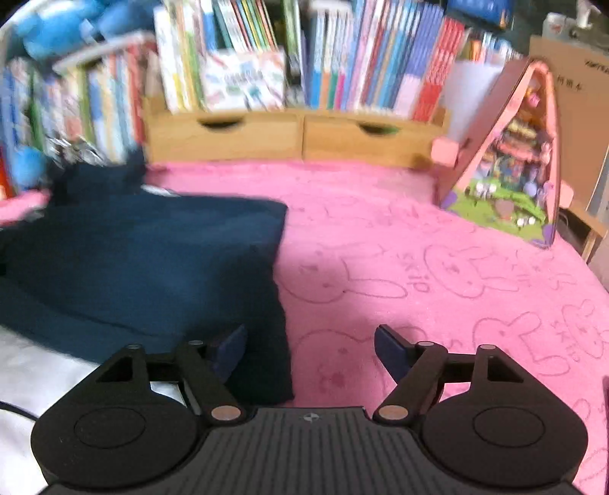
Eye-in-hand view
1. What's the depth of the pink toy house in this frame, in inches?
10.6
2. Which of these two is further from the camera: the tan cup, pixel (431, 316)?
No tan cup in view
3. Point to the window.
Window not visible
4. In this picture, how far from the camera is pixel (172, 220), in inches?
9.4
5. Give the depth of pixel (233, 229) relative to the camera. Answer in inches.
9.3
